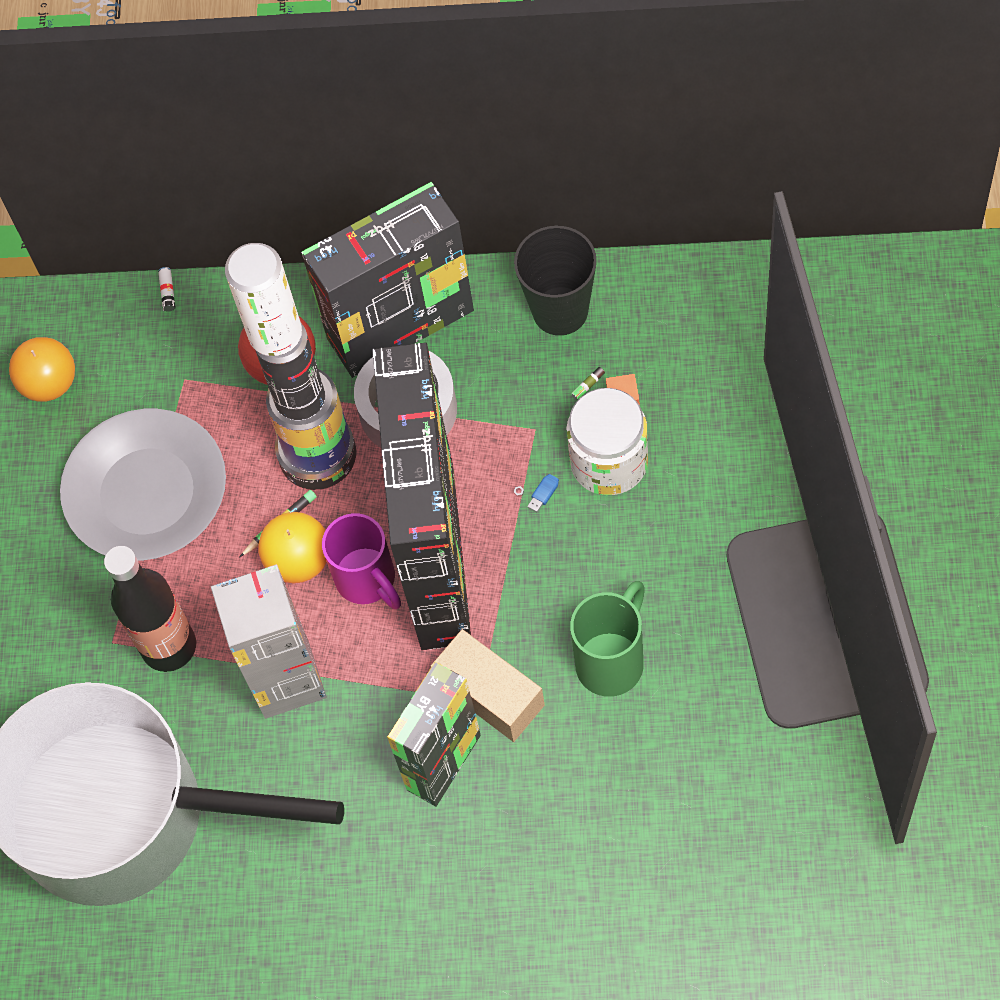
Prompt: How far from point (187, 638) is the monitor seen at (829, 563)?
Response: 66 cm

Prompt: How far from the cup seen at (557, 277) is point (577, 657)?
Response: 47 cm

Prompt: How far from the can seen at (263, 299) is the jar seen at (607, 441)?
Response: 43 cm

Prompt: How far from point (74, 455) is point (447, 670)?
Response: 55 cm

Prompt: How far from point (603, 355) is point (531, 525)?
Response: 22 cm

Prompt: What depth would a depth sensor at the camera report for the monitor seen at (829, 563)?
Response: 228 cm

